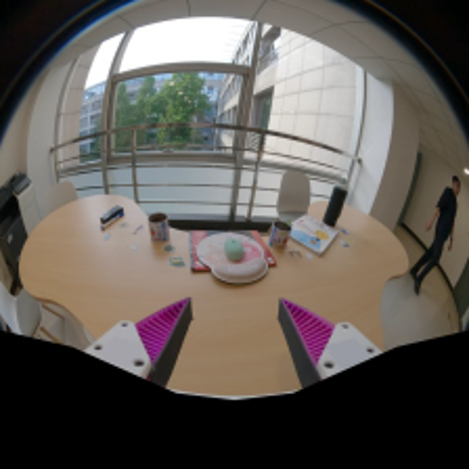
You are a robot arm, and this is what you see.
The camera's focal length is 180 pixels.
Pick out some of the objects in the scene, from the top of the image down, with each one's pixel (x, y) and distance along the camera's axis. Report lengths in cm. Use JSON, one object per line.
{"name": "white chair", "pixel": [294, 191], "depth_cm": 160.1}
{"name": "black cylindrical speaker", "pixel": [338, 195], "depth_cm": 81.8}
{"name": "patterned cup", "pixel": [158, 222], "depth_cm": 57.4}
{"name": "white book", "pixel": [308, 231], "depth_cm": 79.6}
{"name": "patterned cup", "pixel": [279, 233], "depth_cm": 63.5}
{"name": "red book", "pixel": [195, 237], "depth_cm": 66.3}
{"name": "light green apple", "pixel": [233, 248], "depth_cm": 59.2}

